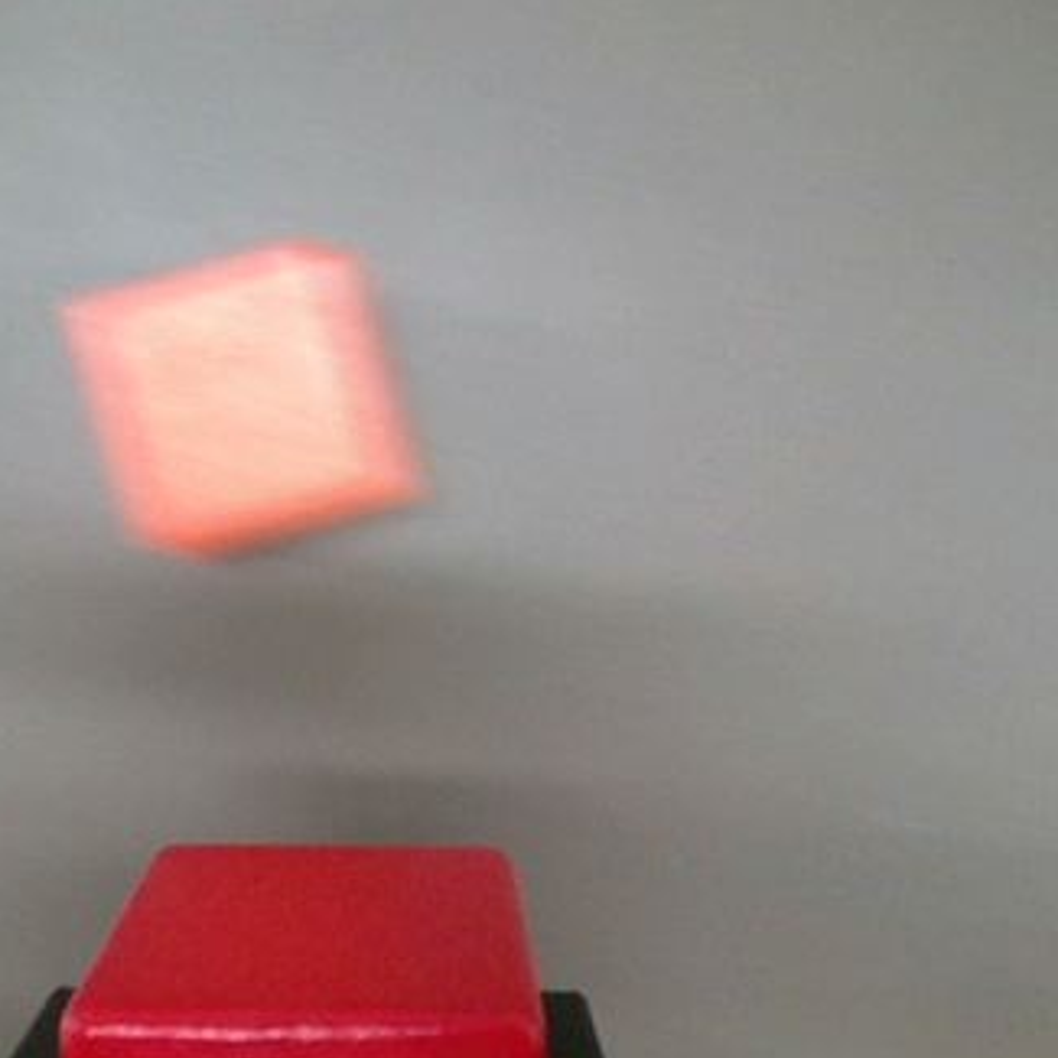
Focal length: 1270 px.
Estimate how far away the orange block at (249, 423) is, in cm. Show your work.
True span ≈ 5.0 cm
Endpoints: (205, 265), (280, 535)
Span in pixels = √((280 - 205)² + (535 - 265)²) = 280 px
Depth = focal length · true span / span in pixels = 1270 · 5.0 / 280 = 22.7 cm
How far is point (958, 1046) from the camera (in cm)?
31.5
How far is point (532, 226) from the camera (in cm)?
28.3
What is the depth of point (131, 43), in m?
0.272
